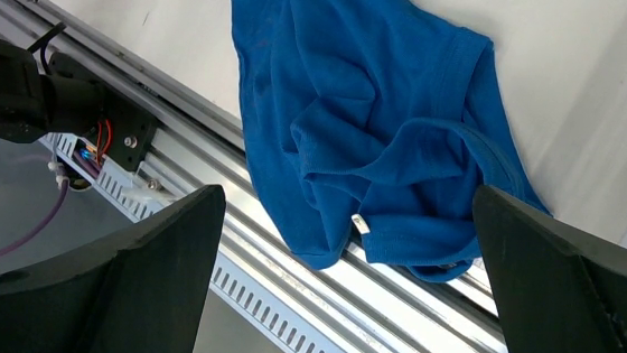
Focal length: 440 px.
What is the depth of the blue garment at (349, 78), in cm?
39.8
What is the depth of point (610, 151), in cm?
31.1
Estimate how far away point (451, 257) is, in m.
0.29
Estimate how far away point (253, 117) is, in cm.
41.4
